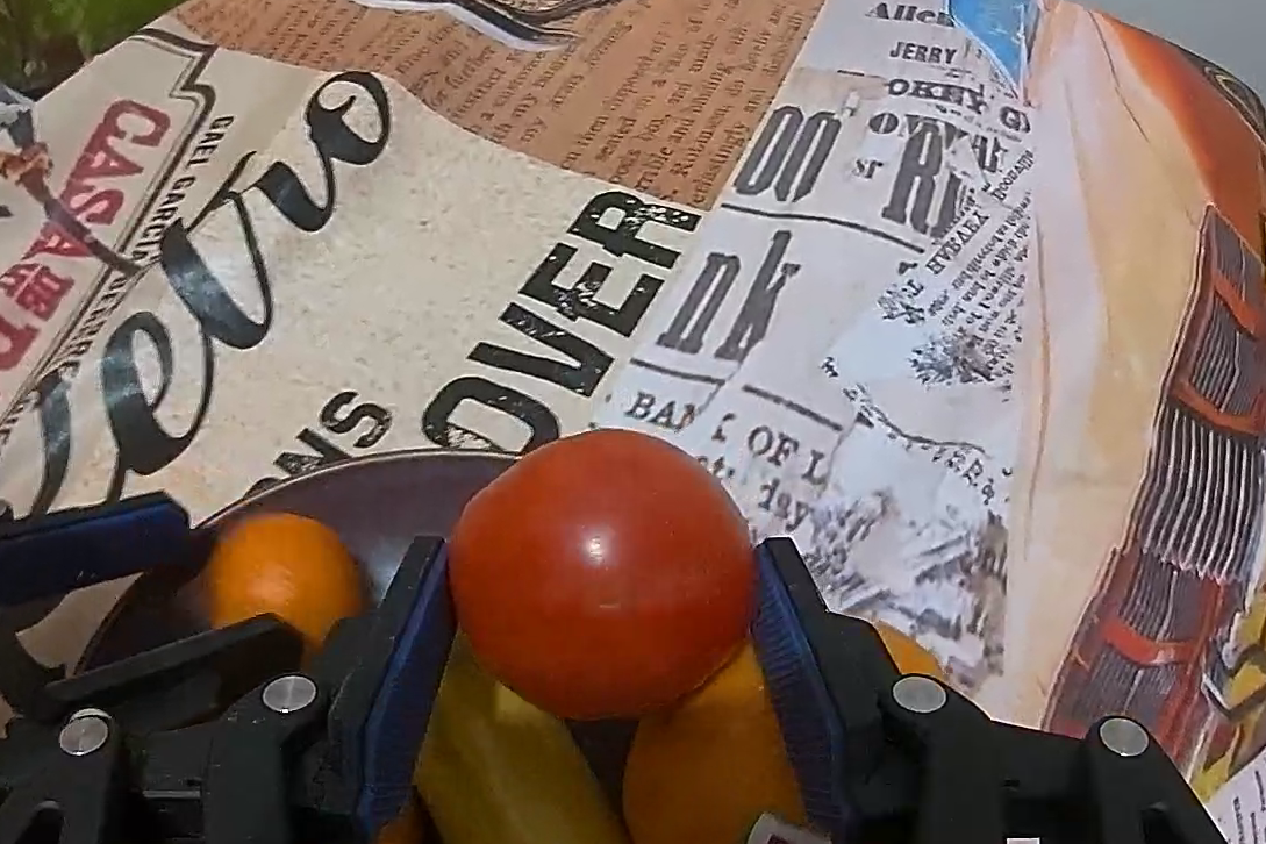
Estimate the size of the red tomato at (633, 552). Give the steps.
Real span ≈ 4.7 cm
Endpoints: (488, 670), (719, 484)
Apparent span = √((719 - 488)² + (670 - 484)²) = 297 px
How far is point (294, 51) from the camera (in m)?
0.30
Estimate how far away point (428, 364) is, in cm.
22.2
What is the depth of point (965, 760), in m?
0.06
